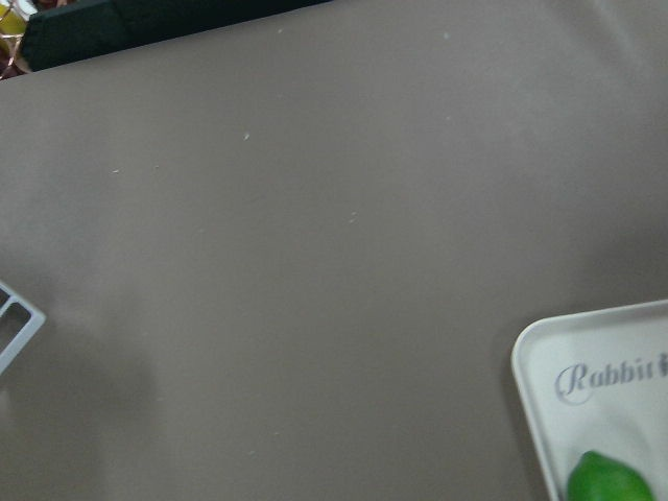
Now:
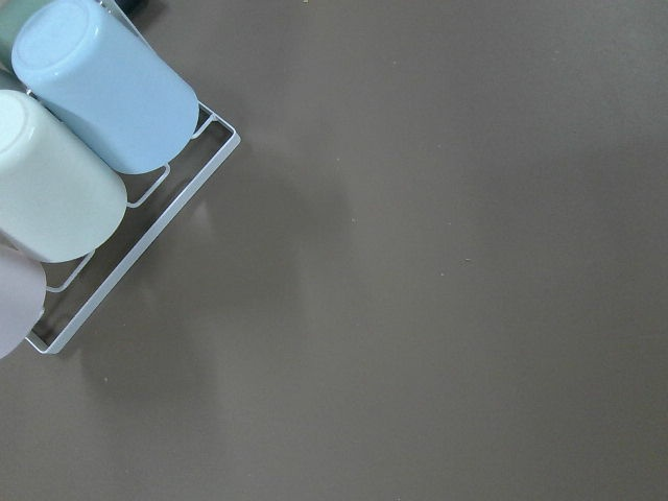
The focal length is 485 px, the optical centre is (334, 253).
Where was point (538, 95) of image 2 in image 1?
[339, 252]
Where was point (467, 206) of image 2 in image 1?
[274, 373]
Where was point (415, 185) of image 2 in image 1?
[223, 355]
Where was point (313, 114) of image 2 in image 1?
[121, 286]
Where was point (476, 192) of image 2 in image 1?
[283, 358]
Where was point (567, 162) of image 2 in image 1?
[369, 319]
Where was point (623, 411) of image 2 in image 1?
out of view
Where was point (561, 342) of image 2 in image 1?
out of view
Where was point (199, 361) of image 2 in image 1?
out of view
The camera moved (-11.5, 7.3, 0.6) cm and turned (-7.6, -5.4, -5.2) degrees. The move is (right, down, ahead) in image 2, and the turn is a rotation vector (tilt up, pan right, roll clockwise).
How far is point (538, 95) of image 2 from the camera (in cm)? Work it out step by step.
In image 1: (339, 252)
Lens distortion: small
Without the rotation = (339, 252) rotated by (7.6, 5.4, 5.2) degrees = (388, 190)
Disparity in x = 388 - 538 = -150 px
Pixels from centre = 388 - 334 = 54 px
Depth = (focal length × move right - pixels from centre × move ahead) / disparity = (485 × (-11.5) - 54 × 0.6) / (-150) = (-5577.5 - 32.4) / (-150) = -5609.9 / (-150) = 37.4 cm
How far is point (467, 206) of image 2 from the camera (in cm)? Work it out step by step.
In image 1: (274, 373)
Lens distortion: small
Without the rotation = (274, 373) rotated by (7.6, 5.4, 5.2) degrees = (313, 302)
Disparity in x = 313 - 467 = -154 px
Pixels from centre = 313 - 334 = -21 px
Depth = (focal length × move right - pixels from centre × move ahead) / disparity = (485 × (-11.5) - (-21) × 0.6) / (-154) = (-5577.5 - (-12.6)) / (-154) = -5564.9 / (-154) = 36.1 cm
